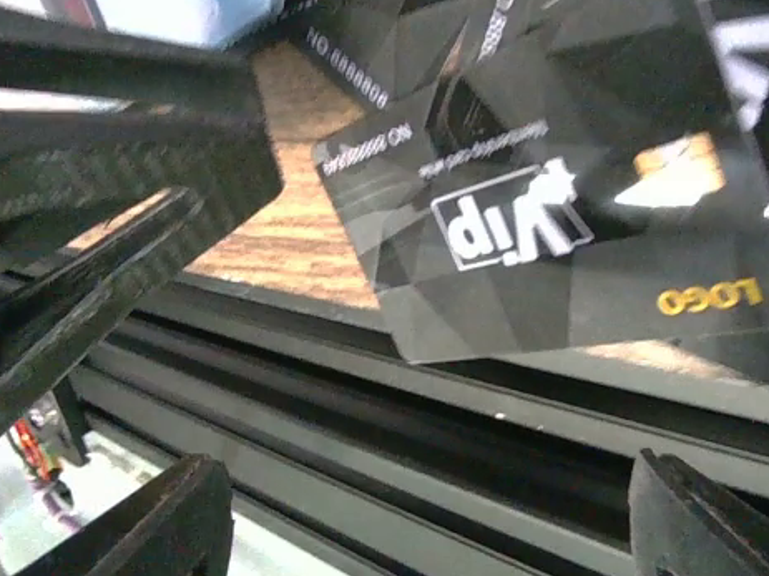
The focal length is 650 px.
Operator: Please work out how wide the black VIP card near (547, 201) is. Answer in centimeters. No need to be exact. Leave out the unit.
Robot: 5
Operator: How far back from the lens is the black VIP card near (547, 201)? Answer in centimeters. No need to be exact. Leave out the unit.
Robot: 11
